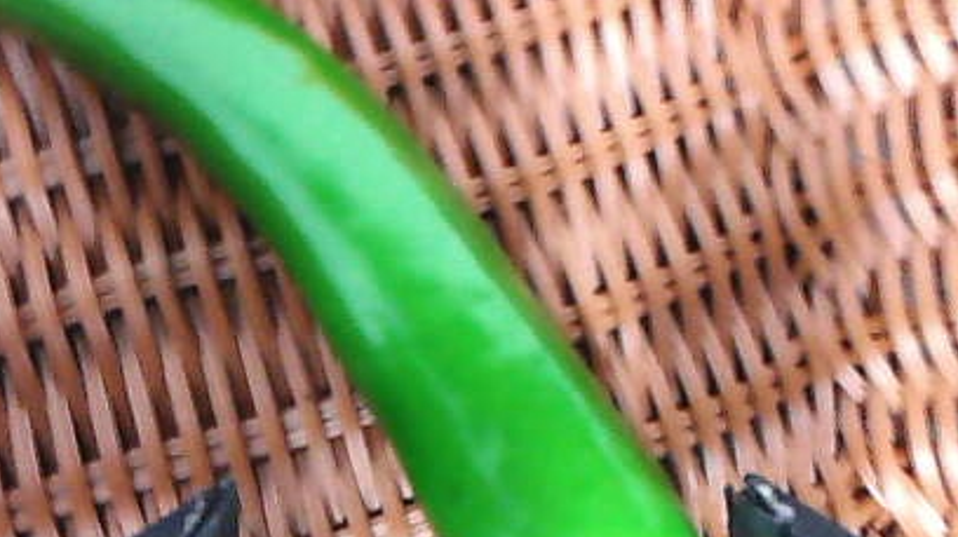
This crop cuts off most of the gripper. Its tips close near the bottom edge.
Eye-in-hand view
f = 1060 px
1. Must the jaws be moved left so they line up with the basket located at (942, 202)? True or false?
False.
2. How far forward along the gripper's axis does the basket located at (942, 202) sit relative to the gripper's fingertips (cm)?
Estimated 2.7 centimeters.
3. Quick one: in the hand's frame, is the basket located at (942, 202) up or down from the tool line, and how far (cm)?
It's 3.3 centimeters up.
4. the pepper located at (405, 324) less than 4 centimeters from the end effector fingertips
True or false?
True.
